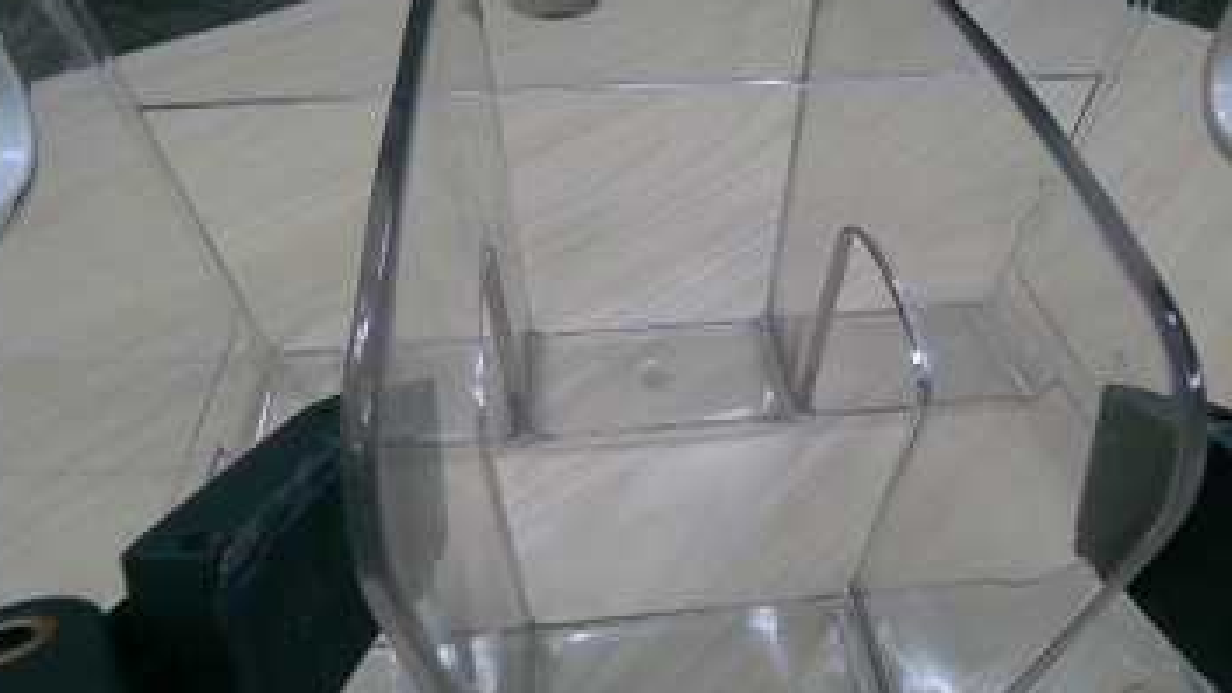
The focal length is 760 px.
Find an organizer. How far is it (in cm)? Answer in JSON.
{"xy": [764, 491], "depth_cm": 21.0}
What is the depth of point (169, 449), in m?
0.21
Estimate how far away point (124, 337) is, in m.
0.24
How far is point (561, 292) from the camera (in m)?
0.26
